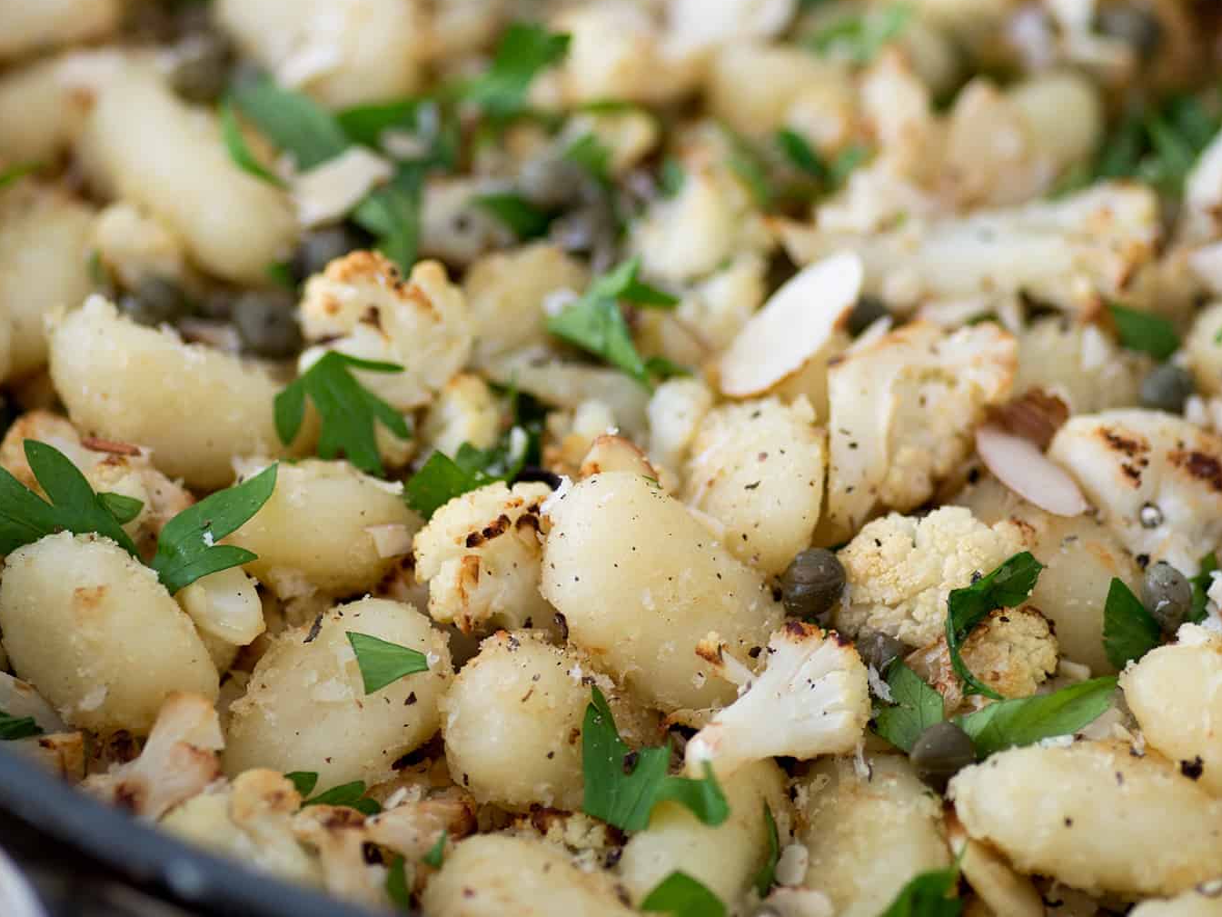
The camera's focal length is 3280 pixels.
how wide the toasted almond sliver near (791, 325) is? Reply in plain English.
Edge to edge, the toasted almond sliver near (791, 325) spans 0.7 cm.
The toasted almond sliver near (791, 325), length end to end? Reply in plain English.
In real life, the toasted almond sliver near (791, 325) is about 2.0 cm long.
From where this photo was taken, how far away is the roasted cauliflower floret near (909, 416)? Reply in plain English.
In camera coordinates, the roasted cauliflower floret near (909, 416) has a depth of 33.0 cm.
